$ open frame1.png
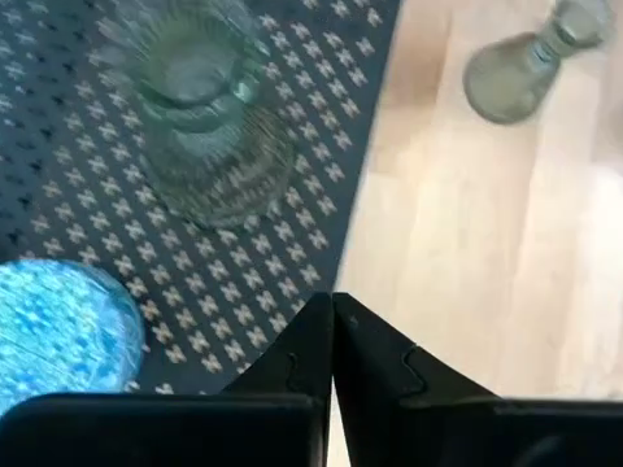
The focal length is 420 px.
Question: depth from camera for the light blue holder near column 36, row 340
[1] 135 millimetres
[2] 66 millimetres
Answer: 1

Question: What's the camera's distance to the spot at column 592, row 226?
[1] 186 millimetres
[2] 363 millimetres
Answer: 2

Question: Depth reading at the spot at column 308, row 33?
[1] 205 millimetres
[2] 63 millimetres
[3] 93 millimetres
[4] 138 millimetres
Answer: 1

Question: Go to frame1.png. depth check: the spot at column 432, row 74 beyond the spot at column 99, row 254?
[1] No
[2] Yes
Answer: 2

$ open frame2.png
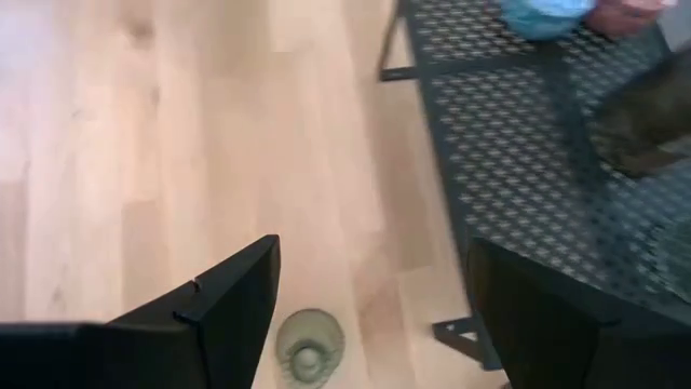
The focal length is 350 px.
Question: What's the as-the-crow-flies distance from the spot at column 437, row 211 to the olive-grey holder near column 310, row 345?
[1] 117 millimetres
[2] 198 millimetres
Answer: 2

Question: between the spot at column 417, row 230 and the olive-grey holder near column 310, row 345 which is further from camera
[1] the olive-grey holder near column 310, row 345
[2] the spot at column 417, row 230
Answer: 2

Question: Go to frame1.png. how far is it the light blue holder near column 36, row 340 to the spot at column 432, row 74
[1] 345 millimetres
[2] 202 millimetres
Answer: 1

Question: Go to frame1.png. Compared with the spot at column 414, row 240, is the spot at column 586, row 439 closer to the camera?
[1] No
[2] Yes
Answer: 2

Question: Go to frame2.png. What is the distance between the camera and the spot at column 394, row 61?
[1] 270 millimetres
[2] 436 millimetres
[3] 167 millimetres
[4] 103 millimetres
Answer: 2

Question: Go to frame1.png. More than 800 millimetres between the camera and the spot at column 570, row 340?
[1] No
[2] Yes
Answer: 1

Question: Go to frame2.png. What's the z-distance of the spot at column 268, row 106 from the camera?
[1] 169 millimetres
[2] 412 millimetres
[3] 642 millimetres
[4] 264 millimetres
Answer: 2

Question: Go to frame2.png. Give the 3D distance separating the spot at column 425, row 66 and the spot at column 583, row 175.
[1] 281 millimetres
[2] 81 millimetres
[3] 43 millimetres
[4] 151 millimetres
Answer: 4

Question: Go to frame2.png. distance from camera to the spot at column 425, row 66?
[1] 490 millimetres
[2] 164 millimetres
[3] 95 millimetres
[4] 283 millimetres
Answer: 4

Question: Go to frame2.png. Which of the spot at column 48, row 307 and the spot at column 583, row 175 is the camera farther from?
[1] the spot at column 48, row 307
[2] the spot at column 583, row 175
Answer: 1

